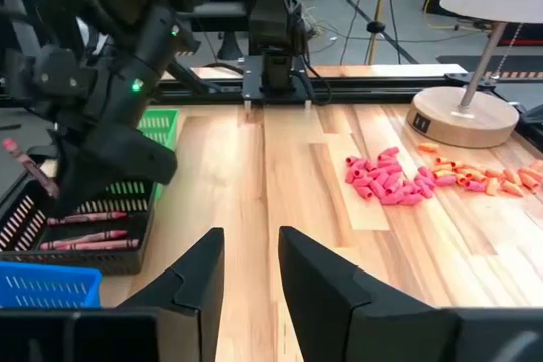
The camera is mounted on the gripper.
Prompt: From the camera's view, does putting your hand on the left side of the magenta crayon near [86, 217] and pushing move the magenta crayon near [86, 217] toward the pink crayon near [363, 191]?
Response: yes

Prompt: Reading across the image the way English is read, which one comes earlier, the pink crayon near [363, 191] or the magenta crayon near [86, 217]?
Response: the magenta crayon

